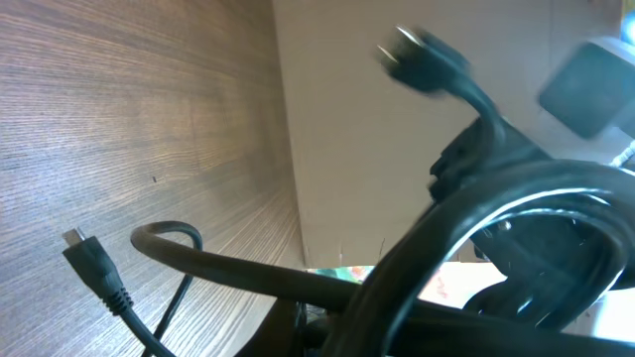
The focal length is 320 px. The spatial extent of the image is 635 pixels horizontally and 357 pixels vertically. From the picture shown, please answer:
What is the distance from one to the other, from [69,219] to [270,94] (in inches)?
21.87

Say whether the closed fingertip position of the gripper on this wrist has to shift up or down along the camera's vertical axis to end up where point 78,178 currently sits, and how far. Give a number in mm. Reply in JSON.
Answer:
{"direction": "up", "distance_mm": 34}

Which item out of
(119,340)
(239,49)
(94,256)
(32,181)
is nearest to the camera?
(94,256)

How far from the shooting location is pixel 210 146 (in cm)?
46.4

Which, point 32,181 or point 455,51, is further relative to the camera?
point 455,51

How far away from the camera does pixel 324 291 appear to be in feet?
0.259

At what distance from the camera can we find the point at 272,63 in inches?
30.30

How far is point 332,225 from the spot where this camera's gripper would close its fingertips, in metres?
0.842

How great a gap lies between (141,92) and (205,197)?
16.4 cm

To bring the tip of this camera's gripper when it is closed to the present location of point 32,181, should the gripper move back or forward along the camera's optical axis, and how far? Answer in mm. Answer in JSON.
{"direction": "forward", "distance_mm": 125}

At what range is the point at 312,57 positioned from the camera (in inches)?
32.68

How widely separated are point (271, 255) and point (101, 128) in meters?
0.464

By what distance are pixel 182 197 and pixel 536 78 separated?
82.7cm

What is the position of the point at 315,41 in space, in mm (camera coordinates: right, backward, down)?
(-8, -820, -353)

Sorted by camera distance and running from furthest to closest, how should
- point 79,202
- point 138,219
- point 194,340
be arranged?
point 194,340 > point 138,219 > point 79,202

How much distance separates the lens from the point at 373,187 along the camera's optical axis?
0.882 meters

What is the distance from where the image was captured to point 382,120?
2.748 feet

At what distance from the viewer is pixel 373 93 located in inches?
32.51

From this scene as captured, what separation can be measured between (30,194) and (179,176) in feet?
0.559

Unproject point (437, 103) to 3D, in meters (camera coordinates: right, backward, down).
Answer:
(0.299, -0.808, -0.191)

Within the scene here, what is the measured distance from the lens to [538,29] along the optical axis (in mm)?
740

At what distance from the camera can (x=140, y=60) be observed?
332mm

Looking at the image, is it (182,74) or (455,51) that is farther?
(455,51)

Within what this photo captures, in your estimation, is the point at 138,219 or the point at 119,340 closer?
the point at 119,340

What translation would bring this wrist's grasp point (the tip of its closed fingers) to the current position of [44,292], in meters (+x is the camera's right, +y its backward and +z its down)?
(-0.191, -0.128, 0.045)

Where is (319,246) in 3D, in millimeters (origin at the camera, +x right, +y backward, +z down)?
(5, -953, 198)

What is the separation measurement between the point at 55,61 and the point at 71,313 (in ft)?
0.630
